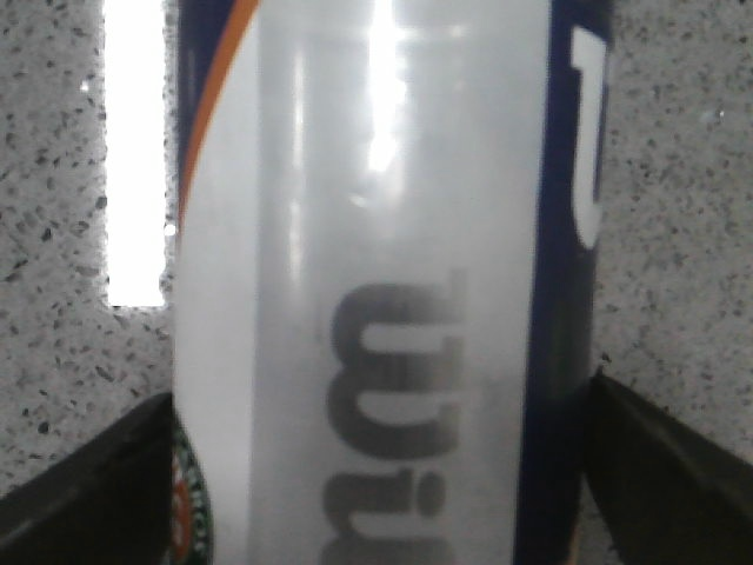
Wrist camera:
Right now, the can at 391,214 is 6cm from the gripper tips.
